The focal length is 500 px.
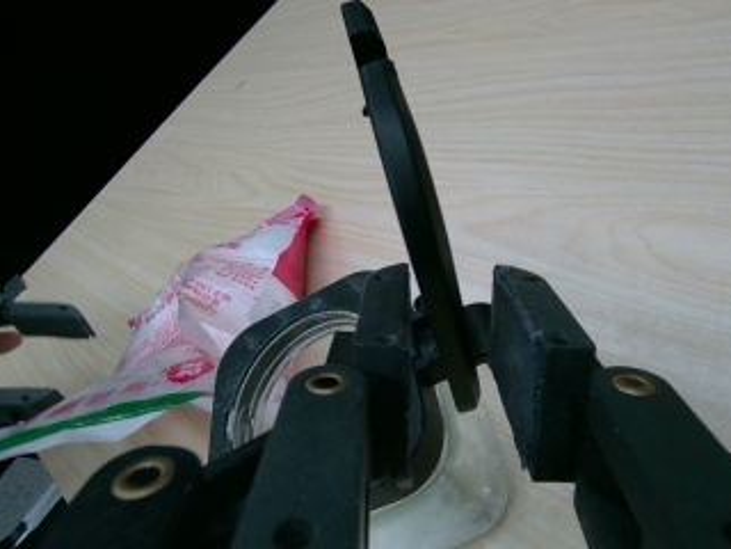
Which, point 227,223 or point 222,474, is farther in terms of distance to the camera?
point 227,223

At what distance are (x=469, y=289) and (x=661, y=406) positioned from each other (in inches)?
7.12

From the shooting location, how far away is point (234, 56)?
0.642 metres

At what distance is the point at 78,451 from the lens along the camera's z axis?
334mm

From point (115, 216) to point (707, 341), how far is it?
20.91 inches

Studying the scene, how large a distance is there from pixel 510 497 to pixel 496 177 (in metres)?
0.173

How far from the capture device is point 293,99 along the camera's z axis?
47.9 cm

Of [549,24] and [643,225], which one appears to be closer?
[643,225]

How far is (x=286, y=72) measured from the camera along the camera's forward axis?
0.526 m

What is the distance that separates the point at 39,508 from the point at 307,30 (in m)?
1.338

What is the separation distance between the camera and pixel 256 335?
0.173 meters

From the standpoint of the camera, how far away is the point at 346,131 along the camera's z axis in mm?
396

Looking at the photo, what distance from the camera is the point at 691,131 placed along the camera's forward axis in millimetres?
230

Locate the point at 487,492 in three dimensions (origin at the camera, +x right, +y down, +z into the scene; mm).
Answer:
(46, 83, 184)

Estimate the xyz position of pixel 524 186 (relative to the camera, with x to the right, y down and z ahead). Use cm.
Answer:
(8.8, -4.8, 26.7)

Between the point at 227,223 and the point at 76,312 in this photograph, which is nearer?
the point at 76,312

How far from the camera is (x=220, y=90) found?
593 mm

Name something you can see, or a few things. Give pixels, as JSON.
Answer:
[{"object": "lid", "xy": [405, 172]}]
